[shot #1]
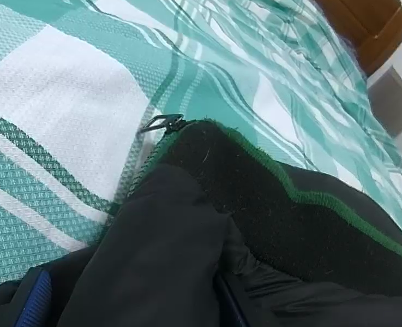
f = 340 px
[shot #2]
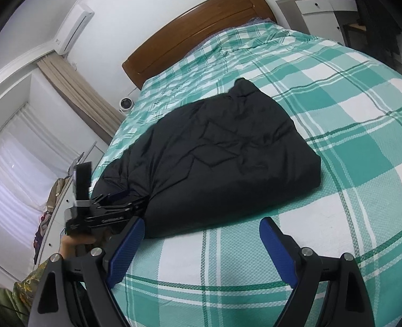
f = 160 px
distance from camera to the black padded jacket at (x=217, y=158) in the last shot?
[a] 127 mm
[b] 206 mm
b

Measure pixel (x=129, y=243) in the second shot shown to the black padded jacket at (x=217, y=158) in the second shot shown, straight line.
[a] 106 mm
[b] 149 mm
b

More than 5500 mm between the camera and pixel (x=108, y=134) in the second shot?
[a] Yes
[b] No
b

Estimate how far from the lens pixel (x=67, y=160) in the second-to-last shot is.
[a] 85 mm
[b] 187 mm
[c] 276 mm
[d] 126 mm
d

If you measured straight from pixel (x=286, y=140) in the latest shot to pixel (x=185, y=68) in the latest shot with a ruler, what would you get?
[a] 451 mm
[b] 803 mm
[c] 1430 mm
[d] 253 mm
c

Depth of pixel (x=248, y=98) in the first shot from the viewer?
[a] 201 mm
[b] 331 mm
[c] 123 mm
b

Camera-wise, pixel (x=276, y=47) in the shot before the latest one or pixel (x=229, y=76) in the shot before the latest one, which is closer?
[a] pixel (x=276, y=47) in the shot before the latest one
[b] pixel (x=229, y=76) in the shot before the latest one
b

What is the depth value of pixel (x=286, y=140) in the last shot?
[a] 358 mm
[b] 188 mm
b

